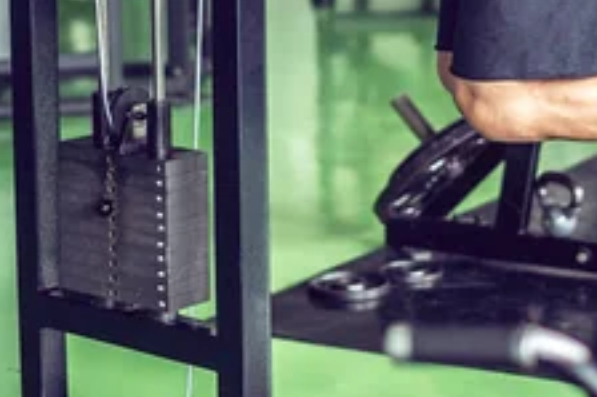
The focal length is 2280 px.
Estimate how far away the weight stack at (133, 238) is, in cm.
344.3
